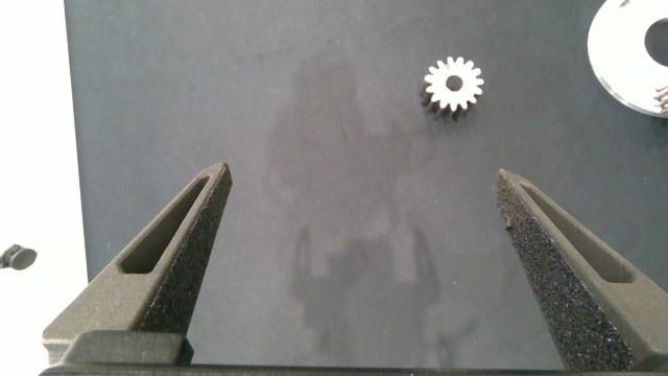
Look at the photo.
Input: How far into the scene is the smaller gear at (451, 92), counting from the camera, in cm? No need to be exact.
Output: 30 centimeters
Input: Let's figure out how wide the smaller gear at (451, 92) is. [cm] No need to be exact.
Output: 5 centimeters
